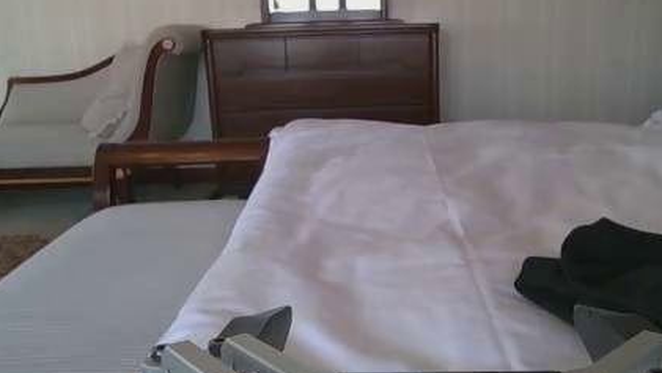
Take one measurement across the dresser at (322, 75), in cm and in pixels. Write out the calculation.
Real size ≈ 110.5 cm
Endpoints: (208, 84), (437, 67)
Size in pixels = √((437 − 208)² + (84 − 67)²) = 230 px
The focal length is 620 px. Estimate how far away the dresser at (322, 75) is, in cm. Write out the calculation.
Distance from the camera = focal length × real size ÷ size in pixels = 620 × 110.5 ÷ 230 = 297.9 cm
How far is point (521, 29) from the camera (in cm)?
349.0
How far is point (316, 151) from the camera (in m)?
1.283
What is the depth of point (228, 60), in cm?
295.0
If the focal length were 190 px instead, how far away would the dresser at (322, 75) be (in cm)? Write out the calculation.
Distance from the camera = focal length × real size ÷ size in pixels = 190 × 110.5 ÷ 230 = 91.3 cm
